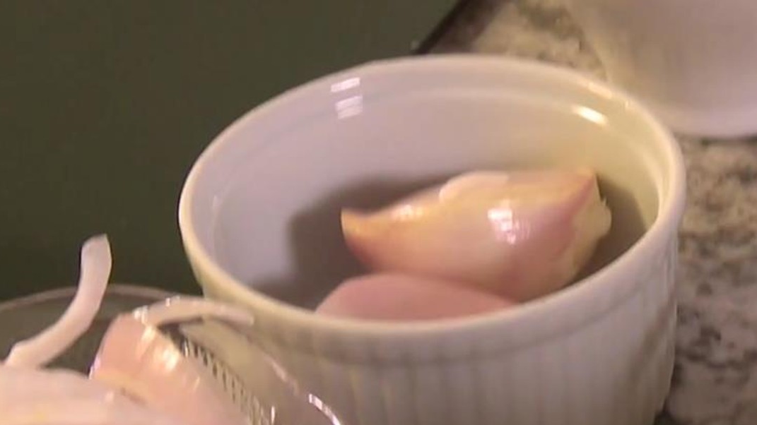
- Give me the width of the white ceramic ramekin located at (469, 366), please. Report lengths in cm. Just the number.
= 9
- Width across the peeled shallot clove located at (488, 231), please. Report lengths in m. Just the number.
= 0.02
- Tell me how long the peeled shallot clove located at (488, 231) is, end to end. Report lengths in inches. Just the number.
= 2
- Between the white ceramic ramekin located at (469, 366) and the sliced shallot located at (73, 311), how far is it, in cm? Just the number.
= 7
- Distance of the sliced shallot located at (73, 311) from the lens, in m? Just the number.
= 0.36
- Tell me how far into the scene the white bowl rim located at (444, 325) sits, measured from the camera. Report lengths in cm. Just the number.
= 35
